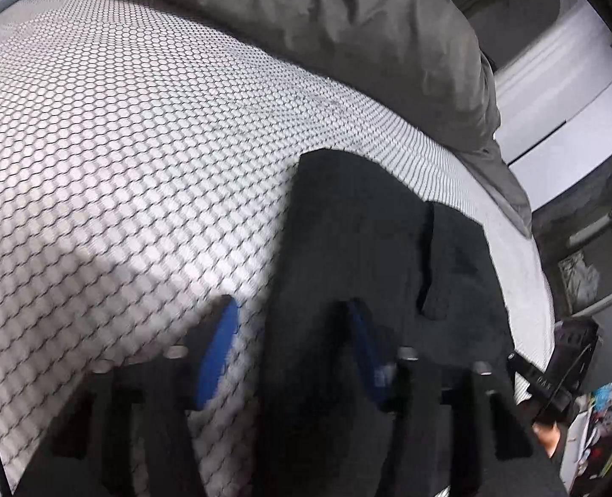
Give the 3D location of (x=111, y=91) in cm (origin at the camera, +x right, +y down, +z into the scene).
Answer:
(-15.7, -12.9, 14.1)

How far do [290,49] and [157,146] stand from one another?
1.011 feet

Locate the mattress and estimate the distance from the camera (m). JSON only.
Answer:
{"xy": [129, 147], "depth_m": 0.139}

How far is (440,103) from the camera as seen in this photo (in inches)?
16.79

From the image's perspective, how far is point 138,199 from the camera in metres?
0.132

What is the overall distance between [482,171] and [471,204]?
23.3cm

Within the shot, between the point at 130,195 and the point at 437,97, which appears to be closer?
the point at 130,195

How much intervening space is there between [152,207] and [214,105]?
12.2cm

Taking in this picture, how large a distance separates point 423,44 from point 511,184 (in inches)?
24.10

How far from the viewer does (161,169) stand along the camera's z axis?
0.148m

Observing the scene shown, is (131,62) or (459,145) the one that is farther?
(459,145)

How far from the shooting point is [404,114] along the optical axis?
0.457 metres

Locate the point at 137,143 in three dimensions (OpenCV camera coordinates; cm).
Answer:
(-11.6, -7.2, 14.3)

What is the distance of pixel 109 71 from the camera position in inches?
5.64

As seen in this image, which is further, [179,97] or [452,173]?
[452,173]

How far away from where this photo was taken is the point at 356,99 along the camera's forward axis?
38.6 centimetres

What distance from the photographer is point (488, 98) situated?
0.434 metres

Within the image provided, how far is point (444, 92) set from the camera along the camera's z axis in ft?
1.319
